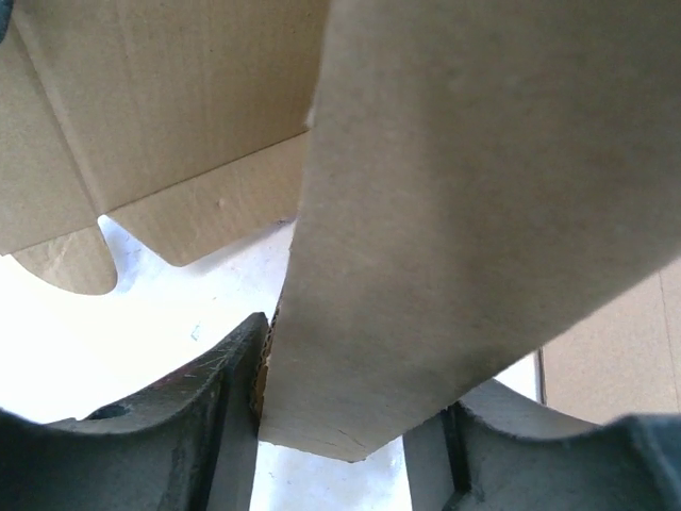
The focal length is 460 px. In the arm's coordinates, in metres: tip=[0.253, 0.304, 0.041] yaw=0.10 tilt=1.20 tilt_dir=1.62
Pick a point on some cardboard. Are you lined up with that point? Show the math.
Cardboard: at (85, 121)
Going straight down, the gripper lands at: (331, 322)
Offset right in the image ≈ -0.067 m
Offset up in the image ≈ 0.041 m
Image right, in the arm's axes = (cos(yaw), sin(yaw)) = (cos(0.10), sin(0.10)) = (0.995, 0.100)
Image up, in the arm's axes = (-sin(yaw), cos(yaw)) = (-0.100, 0.995)
Move = offset right × image right + offset up × image up = -0.067 × (0.995, 0.100) + 0.041 × (-0.100, 0.995) = (-0.071, 0.034) m
New position = tip + move = (0.253, 0.304) + (-0.071, 0.034) = (0.182, 0.338) m
Length of the move = √((-0.071)² + 0.034²) = 0.079 m
Lined up (within 0.02 m)? 0.079 ≥ 0.02, so no
